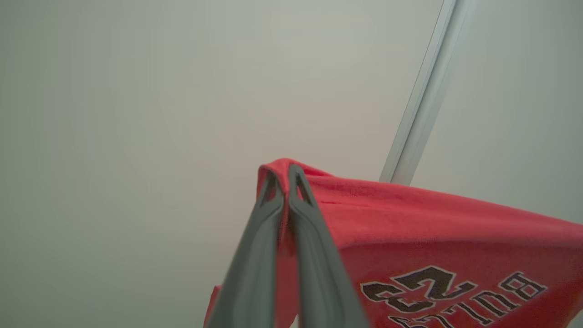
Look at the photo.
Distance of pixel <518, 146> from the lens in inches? Its depth is about 18.3 inches.
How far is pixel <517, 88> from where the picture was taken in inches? I'd say 17.3 inches.
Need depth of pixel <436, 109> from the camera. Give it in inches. Close to 16.5 inches.
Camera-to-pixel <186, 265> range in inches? Roughly 14.8 inches from the viewpoint.
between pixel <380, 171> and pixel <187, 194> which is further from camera Probably pixel <380, 171>.
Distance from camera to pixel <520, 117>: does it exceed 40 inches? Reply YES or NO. NO
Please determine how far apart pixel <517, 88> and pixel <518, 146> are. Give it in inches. The distance is about 4.9 inches.
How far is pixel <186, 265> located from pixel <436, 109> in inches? Straight line: 21.2 inches.
